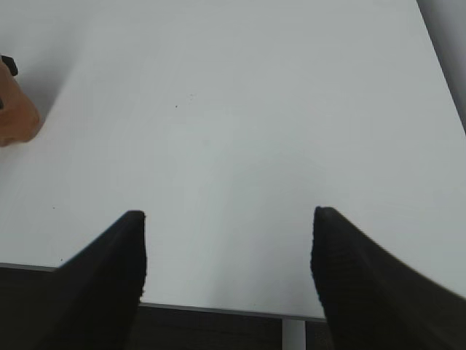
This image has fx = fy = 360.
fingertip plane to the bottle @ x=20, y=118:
0.303m
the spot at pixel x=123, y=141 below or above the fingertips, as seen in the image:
Above
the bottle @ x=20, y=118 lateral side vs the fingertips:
Left
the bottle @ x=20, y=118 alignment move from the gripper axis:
Left by 0.236m, down by 0.053m
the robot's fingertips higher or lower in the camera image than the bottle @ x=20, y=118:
Lower
